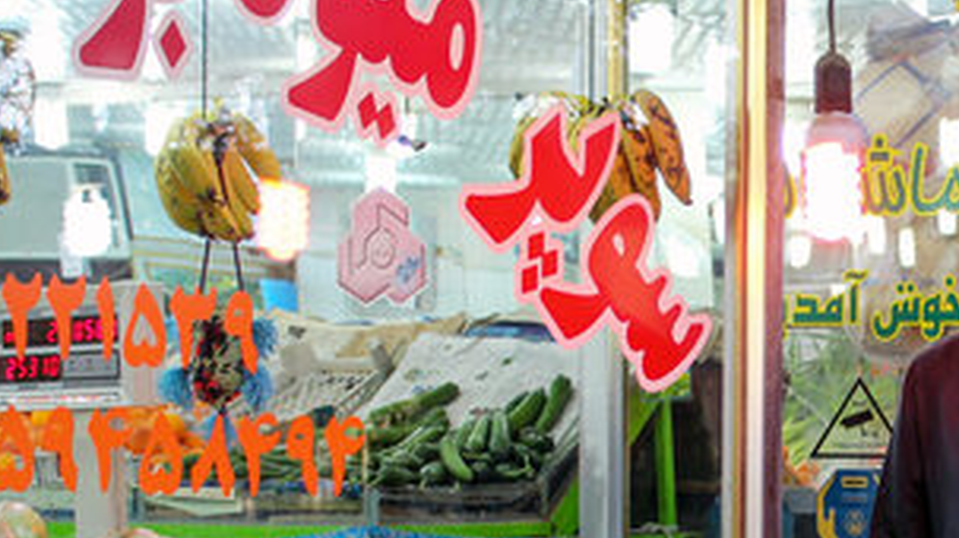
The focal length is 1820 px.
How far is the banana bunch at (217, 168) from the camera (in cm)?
377.7
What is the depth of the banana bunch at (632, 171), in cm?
392.8
